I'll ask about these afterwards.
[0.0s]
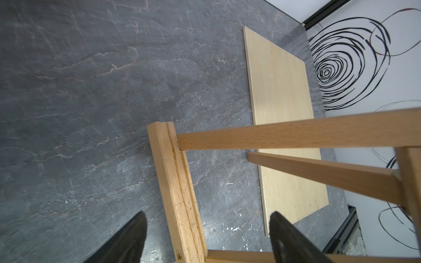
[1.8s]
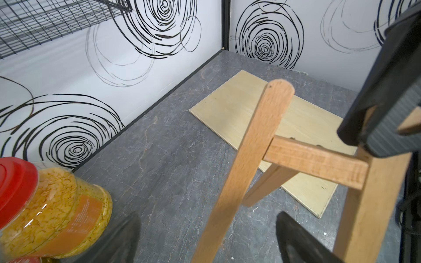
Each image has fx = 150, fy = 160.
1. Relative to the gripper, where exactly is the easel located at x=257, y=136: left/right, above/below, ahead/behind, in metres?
0.035 metres right; 0.038 metres up; 0.032 metres forward.
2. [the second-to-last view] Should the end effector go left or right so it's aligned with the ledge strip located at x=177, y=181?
Left.
